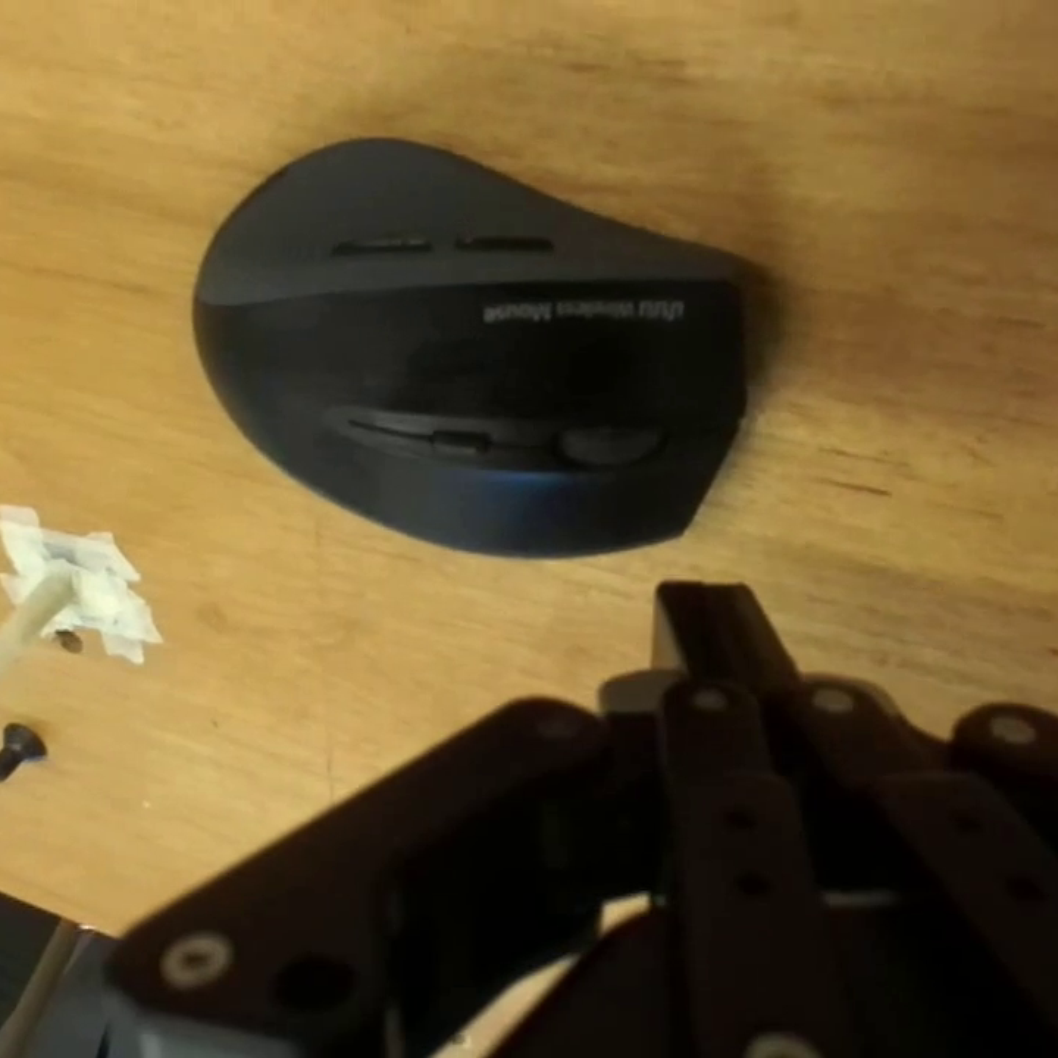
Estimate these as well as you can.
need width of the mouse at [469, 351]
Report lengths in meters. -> About 0.061 m, judging by the image.
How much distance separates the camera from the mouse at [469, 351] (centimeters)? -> It's 16.4 cm away.
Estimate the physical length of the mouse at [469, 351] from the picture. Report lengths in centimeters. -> Estimated 9.6 cm.
